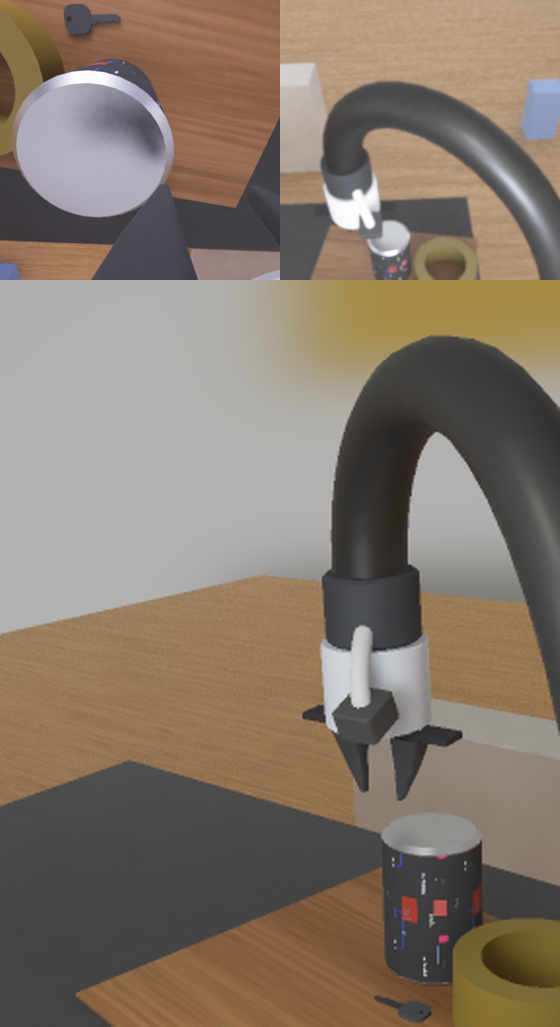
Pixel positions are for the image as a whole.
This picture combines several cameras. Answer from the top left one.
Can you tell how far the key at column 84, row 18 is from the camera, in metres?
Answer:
0.169 m
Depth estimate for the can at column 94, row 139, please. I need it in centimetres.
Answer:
9.3 cm
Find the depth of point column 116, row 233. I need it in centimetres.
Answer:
26.3 cm
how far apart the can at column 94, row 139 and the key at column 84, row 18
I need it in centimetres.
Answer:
12.3 cm
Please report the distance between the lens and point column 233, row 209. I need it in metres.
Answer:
0.251 m
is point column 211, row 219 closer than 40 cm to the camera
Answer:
yes
